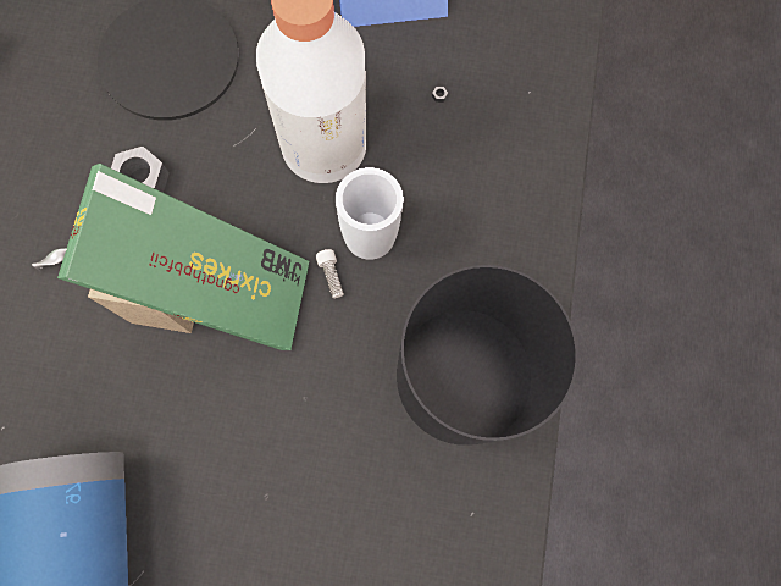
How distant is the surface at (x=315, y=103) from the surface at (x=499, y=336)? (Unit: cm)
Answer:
18.5 centimetres
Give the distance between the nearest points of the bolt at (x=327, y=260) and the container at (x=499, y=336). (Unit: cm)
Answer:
5.1 centimetres
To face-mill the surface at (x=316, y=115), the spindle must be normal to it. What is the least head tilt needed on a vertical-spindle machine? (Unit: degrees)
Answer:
90°
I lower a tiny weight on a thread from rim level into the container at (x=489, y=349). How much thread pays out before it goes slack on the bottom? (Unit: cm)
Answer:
9.2 centimetres
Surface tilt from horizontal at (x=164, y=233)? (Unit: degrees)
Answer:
49°
